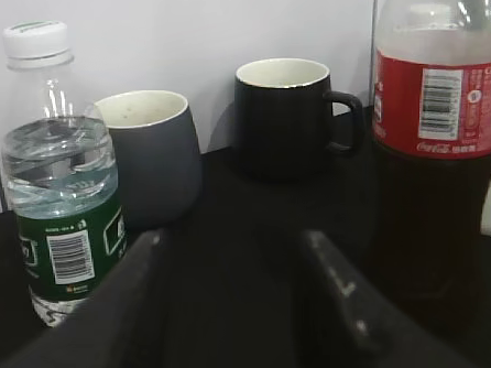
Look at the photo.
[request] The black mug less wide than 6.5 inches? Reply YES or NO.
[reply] YES
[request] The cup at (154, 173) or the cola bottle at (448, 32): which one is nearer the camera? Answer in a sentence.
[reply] I'd say the cola bottle.
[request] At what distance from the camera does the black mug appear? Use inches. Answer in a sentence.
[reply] It's 16.1 inches away.
